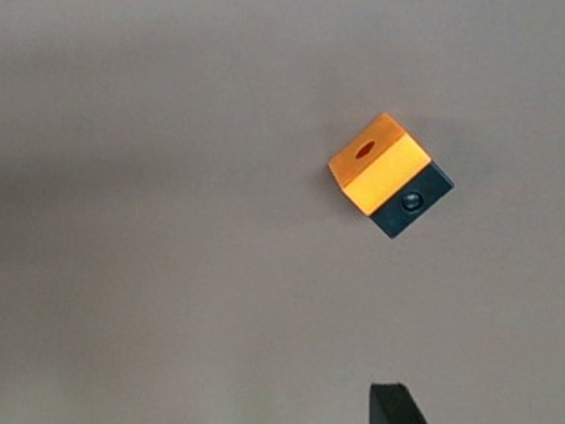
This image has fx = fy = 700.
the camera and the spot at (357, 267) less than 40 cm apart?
no

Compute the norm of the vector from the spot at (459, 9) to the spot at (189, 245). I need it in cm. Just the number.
33.1

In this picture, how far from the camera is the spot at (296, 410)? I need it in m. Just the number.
0.771

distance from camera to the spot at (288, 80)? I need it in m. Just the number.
0.634

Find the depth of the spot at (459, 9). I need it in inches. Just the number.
24.6

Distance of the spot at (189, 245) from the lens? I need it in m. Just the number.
0.685

